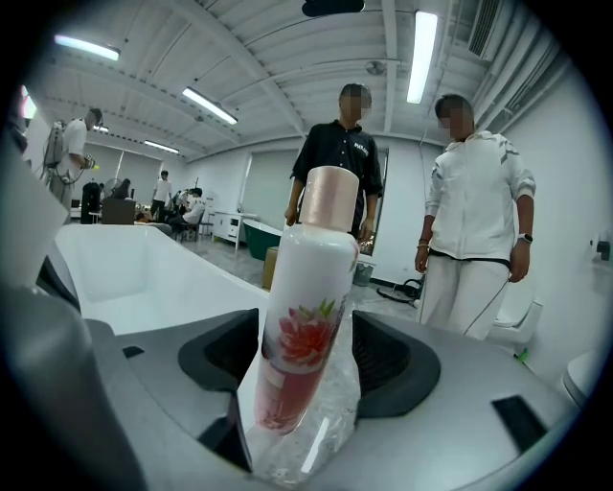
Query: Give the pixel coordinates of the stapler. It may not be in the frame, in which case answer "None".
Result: None
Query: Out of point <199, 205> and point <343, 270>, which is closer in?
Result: point <343, 270>
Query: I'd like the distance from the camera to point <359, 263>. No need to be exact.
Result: about 2.3 meters
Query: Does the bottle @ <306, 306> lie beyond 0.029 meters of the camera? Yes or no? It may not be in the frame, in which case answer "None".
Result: yes
